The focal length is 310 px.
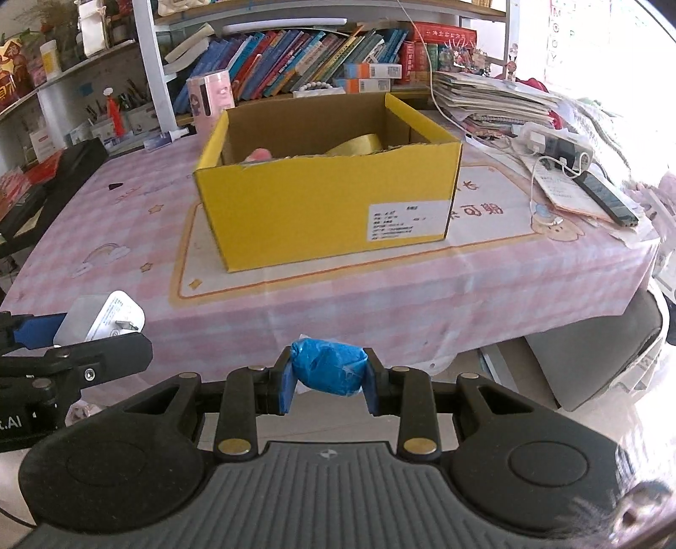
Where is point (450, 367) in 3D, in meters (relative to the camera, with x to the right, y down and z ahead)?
(0.455, 0.319, 1.054)

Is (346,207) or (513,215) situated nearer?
(346,207)

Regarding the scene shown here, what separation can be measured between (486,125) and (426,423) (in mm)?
735

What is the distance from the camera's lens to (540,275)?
328 mm

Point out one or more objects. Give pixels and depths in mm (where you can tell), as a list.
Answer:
- yellow box [325, 203]: 281 mm
- phone [608, 199]

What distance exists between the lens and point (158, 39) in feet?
1.957

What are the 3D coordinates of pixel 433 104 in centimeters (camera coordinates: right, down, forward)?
(29.3, -47.6, 72.8)

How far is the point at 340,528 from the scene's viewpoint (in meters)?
0.036

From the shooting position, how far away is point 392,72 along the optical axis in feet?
2.276

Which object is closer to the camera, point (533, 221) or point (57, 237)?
point (533, 221)

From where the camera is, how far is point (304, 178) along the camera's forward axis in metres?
0.260

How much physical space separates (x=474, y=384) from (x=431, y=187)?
9.64 inches

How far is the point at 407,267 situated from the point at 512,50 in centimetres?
83.3

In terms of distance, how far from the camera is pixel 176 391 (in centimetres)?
8.0

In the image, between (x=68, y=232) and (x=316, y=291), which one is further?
(x=68, y=232)

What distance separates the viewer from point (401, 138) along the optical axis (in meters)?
0.390

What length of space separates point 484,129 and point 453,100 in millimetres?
99

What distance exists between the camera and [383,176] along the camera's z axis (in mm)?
270
